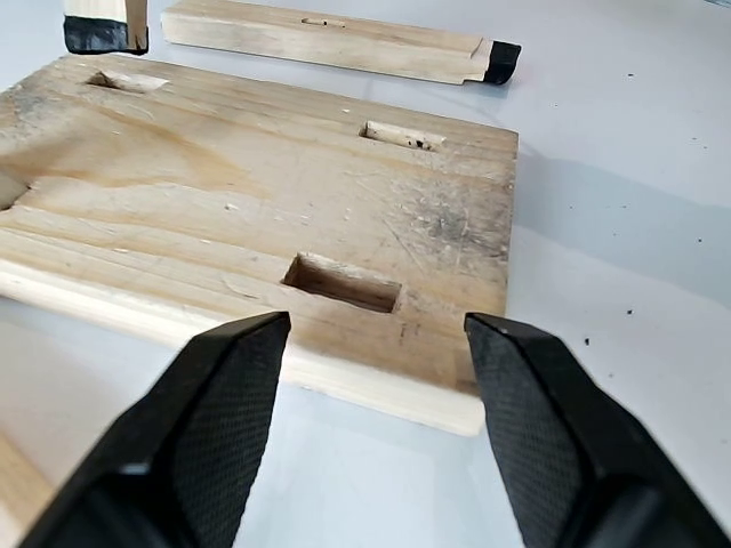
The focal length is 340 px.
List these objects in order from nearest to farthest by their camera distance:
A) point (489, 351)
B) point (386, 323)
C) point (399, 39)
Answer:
point (489, 351), point (386, 323), point (399, 39)

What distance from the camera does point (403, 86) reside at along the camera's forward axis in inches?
9.21

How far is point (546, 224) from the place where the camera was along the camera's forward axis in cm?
17.2

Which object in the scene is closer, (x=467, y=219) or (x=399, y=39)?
(x=467, y=219)

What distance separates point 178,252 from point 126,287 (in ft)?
0.061

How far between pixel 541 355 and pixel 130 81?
23.9cm

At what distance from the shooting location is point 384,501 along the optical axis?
0.330ft

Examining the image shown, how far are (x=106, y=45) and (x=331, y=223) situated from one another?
141 mm

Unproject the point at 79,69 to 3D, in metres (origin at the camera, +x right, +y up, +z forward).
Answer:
(-0.161, 0.126, 0.187)

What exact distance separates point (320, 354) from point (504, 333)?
5.0 centimetres

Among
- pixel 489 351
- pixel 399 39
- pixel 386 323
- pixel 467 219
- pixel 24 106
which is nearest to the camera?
pixel 489 351

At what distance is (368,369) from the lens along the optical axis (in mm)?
96

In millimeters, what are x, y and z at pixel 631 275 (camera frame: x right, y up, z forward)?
(115, 10, 155)

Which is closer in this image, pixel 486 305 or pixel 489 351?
pixel 489 351

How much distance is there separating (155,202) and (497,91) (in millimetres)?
224

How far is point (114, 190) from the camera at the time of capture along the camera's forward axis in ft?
0.435

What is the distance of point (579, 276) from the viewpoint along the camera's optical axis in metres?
0.154

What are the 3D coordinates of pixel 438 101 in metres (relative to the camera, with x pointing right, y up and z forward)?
(0.043, 0.129, 0.227)

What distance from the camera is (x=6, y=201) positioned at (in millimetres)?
128

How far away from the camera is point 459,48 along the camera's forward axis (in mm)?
222

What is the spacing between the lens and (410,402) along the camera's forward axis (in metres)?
0.101

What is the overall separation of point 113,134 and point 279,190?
84 mm

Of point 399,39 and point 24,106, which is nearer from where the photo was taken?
point 24,106
